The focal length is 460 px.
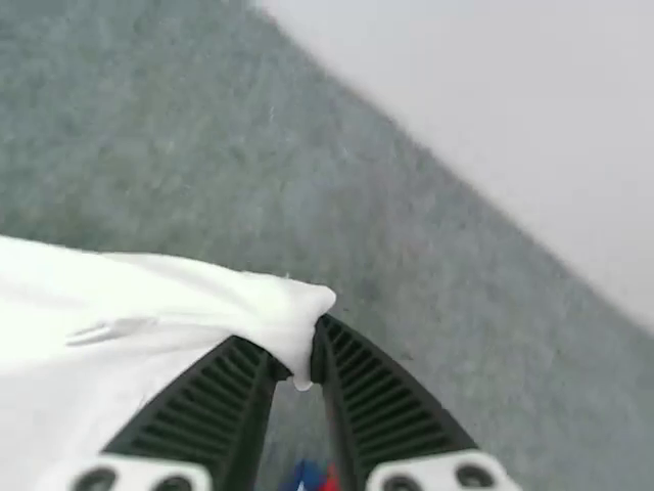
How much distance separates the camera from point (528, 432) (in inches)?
14.24

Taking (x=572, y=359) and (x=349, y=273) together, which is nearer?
(x=349, y=273)

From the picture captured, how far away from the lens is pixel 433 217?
369mm

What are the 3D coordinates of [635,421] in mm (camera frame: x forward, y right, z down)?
(428, 289, 167)

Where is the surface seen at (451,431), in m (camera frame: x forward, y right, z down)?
(0.085, 0.024, 0.035)

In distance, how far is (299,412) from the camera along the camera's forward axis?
10.79 inches

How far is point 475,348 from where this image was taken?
357 millimetres

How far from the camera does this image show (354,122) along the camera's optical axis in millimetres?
353

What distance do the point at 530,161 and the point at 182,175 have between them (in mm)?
262

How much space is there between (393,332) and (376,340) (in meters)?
0.016

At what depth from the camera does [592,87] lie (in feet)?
0.973

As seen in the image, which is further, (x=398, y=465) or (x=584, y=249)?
(x=584, y=249)

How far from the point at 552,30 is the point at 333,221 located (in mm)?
176

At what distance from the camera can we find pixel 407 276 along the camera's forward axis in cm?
34.2

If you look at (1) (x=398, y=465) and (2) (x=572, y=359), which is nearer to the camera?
(1) (x=398, y=465)

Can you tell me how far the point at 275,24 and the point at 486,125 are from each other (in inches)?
6.84

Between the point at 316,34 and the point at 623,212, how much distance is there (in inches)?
10.87

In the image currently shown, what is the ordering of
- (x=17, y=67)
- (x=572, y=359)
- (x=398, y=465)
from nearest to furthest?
(x=398, y=465)
(x=17, y=67)
(x=572, y=359)

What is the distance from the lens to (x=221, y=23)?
12.47 inches

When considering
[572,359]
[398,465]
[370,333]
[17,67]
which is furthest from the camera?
[572,359]

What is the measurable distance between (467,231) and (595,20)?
17.2 cm

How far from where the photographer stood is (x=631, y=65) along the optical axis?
0.903ft

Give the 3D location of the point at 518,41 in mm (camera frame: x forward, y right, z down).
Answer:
(290, 122, -125)
